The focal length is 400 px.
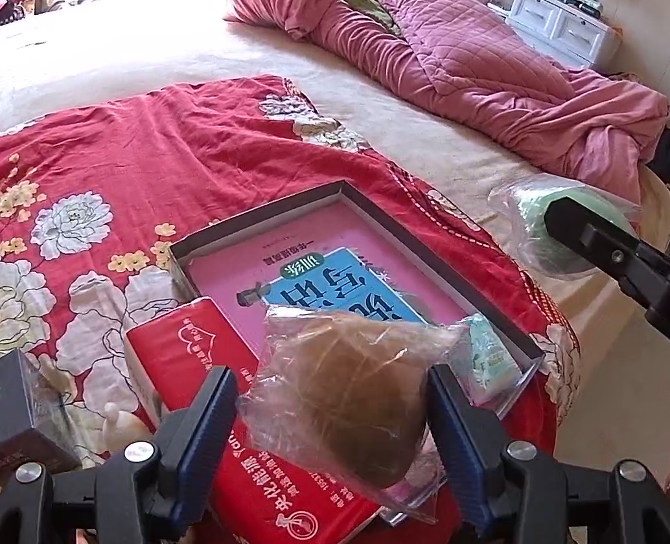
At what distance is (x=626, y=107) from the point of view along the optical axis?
26.37 inches

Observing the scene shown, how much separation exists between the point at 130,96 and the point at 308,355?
2.294ft

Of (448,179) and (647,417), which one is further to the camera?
(647,417)

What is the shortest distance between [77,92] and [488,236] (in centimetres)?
76.5

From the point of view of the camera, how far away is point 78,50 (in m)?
0.75

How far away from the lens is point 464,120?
71.7 cm

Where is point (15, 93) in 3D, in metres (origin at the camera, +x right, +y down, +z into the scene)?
(-0.680, -0.380, 0.577)

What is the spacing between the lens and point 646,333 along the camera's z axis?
1.25m

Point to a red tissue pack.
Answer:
(264, 472)

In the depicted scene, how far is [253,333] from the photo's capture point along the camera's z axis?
1.107 ft

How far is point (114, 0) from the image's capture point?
3.776ft

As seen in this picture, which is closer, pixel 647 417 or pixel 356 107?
pixel 356 107

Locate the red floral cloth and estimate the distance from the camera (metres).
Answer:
[11,219], 0.370 metres

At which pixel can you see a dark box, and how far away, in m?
[5,423], 0.180 m

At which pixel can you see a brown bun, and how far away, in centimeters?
[359,404], 10.0 centimeters

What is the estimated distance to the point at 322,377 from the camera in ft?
0.34

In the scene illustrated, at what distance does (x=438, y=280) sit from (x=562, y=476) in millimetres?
358

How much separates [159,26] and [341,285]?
3.357 ft

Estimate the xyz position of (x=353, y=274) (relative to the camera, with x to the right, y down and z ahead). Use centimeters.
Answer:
(1.9, 0.3, 40.6)

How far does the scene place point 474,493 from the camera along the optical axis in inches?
2.78

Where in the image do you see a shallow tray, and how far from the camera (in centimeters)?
[271, 213], 41.9 centimeters

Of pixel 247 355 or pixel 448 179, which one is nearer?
pixel 247 355

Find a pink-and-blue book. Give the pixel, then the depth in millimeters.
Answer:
[329, 284], 391 millimeters
